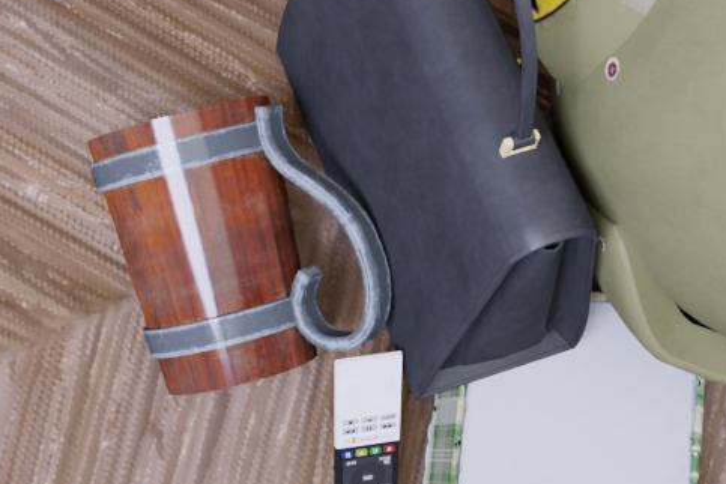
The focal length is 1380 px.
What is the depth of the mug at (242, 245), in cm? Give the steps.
Edges: (208, 105), (294, 368)
Physical size ≈ 11.5 cm
Size in pixels = √((294 - 208)² + (368 - 105)²) = 277 px
Distance = focal length × physical size / size in pixels = 1380 × 11.5 / 277 = 57.3 cm
